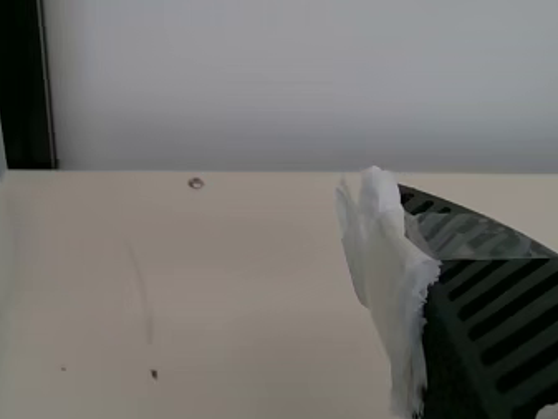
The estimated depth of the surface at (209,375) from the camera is 43 cm.
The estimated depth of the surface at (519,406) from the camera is 8 cm.
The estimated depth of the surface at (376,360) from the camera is 46 cm.
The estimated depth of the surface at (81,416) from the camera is 39 cm.
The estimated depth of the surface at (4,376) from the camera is 40 cm.
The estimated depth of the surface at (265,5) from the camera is 56 cm.
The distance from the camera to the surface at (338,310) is 49 cm.
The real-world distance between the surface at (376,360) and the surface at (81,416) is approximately 20 cm.
